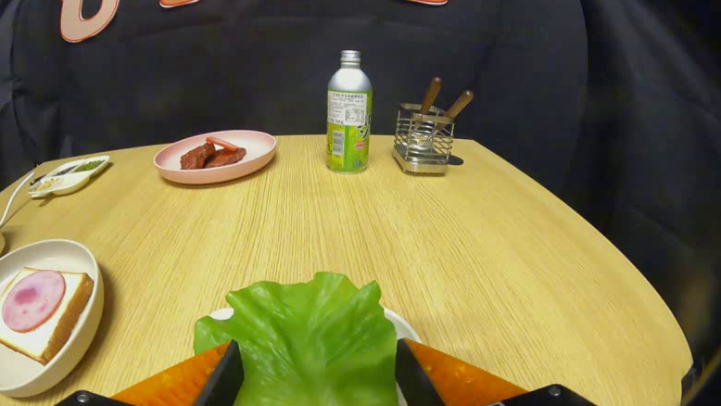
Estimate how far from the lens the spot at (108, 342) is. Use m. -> 0.140 m.
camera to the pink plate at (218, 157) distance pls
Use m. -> 0.457 m.
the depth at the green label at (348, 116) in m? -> 0.412 m.
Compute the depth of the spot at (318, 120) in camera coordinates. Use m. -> 0.714 m.
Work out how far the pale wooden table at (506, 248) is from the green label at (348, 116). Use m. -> 0.283 m.
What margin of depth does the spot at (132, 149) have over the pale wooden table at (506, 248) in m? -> 0.273 m.
